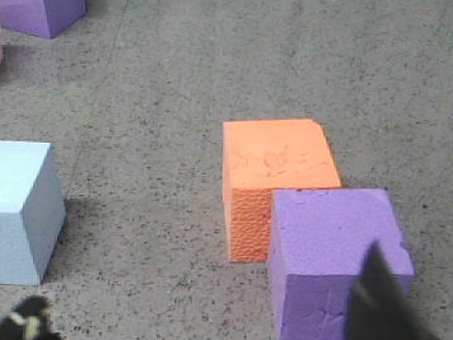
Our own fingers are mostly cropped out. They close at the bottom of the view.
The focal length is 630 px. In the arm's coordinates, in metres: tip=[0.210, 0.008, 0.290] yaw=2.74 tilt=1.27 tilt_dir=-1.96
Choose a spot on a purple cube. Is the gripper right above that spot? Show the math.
Purple cube: pixel (323, 229)
Going straight down, the gripper lands: below the picture
Offset right in the picture ≈ 0.057 m
Offset up in the picture ≈ 0.155 m
Picture right, in the arm's axes = (cos(yaw), sin(yaw)) = (cos(2.74), sin(2.74)) = (-0.920, 0.391)
Picture up, in the arm's axes = (-sin(yaw), cos(yaw)) = (-0.391, -0.920)
Move = offset right × picture right + offset up × picture up = 0.057 × (-0.920, 0.391) + 0.155 × (-0.391, -0.920) = (-0.113, -0.120) m
Goal = tip + move = (0.210, 0.008) + (-0.113, -0.120) = (0.097, -0.112) m
Distance to move = √((-0.113)² + (-0.120)²) = 0.165 m
Lined up (within 0.02 m)? 0.165 ≥ 0.02, so no
